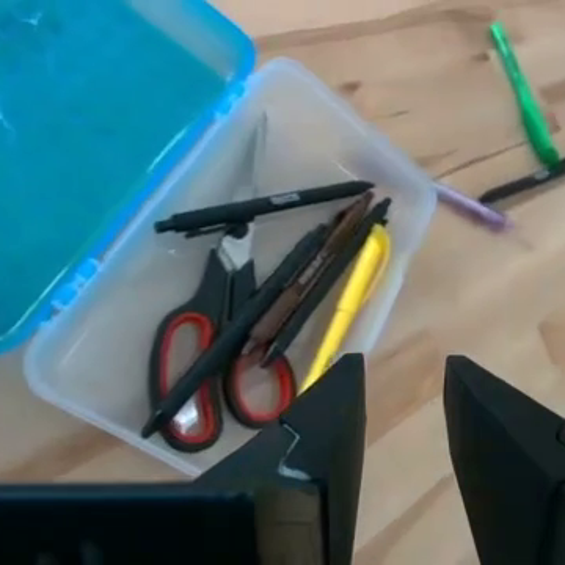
Input: If I drag the yellow stick at column 347, row 306 straight toward the red-handled scissors at column 239, row 251, which way does it move in the image, left or right?
Output: left
Input: For an observer opposite the camera and looking at it, does the red-handled scissors at column 239, row 251 appear to the right of the yellow stick at column 347, row 306?
Output: yes
Input: Flicking between left and right images of a stereo camera here, which would appear to jump less: the dark pen at column 534, row 179 or the red-handled scissors at column 239, row 251?
Output: the dark pen
Input: If this image loads line by line from the top down, which of the yellow stick at column 347, row 306 or the dark pen at column 534, row 179 appears on screen first?
Output: the dark pen
Input: A hand reaching in from which edge of the photo is less likely to knock the dark pen at column 534, row 179, right or left?
Output: left
